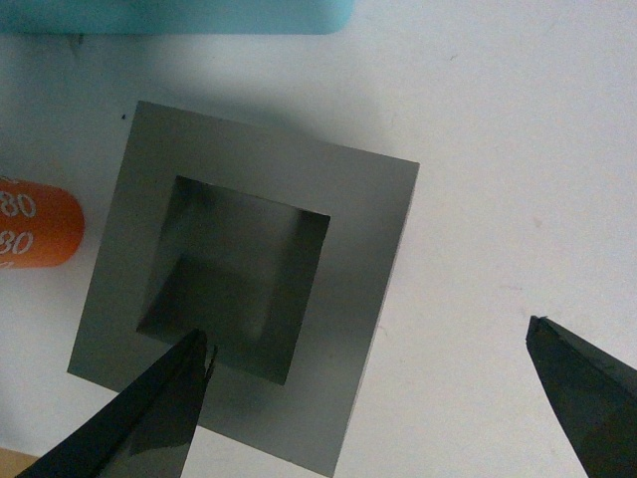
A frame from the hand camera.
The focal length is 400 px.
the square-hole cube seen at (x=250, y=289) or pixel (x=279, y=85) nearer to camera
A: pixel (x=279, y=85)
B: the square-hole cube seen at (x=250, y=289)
B
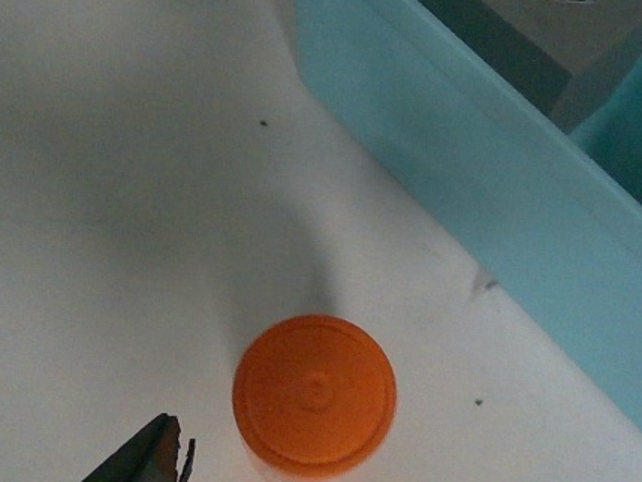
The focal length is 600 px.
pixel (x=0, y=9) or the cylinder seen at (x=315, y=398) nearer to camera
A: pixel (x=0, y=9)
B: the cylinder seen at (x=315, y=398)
B
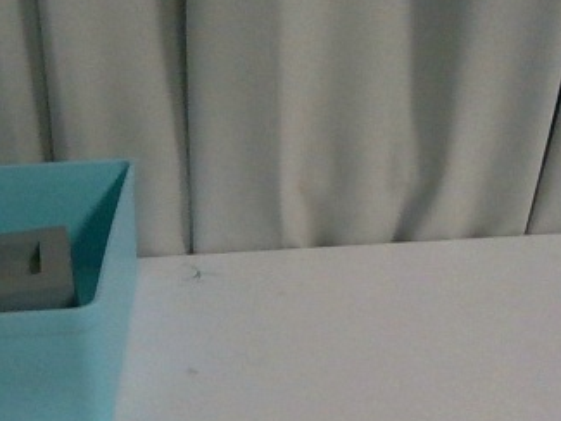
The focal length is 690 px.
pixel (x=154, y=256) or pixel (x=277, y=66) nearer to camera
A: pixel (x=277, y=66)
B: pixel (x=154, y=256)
A
